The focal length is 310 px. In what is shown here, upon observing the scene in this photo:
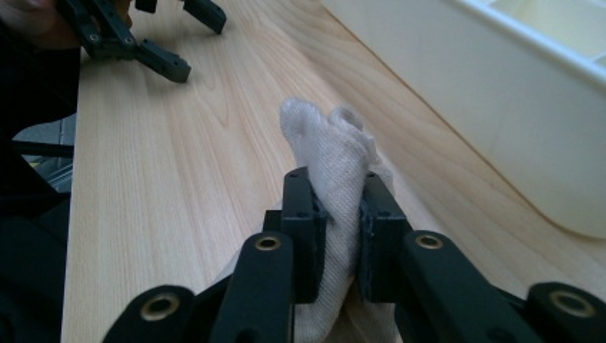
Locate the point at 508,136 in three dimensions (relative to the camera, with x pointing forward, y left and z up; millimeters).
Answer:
(131, -87, 15)

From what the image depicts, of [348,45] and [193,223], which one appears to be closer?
[193,223]

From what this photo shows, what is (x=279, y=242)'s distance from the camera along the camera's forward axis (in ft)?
0.23

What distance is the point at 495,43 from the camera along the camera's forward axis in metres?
0.11

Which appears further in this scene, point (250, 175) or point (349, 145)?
point (250, 175)

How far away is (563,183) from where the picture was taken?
0.12 m

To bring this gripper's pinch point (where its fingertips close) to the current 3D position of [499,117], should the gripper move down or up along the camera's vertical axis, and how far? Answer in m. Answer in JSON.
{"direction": "up", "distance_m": 0.029}

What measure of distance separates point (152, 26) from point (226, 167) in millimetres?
261

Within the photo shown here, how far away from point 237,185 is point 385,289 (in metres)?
0.13

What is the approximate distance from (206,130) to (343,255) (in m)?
0.17

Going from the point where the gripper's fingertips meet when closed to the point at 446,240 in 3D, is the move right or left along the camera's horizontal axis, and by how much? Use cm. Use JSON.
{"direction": "right", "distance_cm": 2.3}

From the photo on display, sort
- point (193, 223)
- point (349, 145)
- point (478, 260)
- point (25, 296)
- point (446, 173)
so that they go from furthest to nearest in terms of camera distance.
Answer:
point (25, 296)
point (193, 223)
point (446, 173)
point (478, 260)
point (349, 145)

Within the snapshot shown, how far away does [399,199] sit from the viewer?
0.527ft

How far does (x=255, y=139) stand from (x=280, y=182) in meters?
0.04

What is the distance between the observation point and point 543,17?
0.558 ft

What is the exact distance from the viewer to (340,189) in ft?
0.28

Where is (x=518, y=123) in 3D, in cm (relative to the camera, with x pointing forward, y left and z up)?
(12.1, -8.5, 1.9)

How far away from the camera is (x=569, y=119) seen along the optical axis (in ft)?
0.33

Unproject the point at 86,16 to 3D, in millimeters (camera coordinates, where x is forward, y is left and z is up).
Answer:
(230, 161, 116)

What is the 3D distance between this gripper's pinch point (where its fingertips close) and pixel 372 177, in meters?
0.02

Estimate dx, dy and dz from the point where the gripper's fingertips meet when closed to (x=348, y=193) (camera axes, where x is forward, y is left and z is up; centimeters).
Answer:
(-2.7, -0.4, 0.0)

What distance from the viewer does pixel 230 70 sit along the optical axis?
26.4 cm

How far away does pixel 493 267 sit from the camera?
0.432 ft

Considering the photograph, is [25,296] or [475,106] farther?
[25,296]

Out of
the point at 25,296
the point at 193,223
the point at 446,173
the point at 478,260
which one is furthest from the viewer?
the point at 25,296

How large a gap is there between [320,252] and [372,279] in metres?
0.01

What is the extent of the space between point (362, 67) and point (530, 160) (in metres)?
0.13
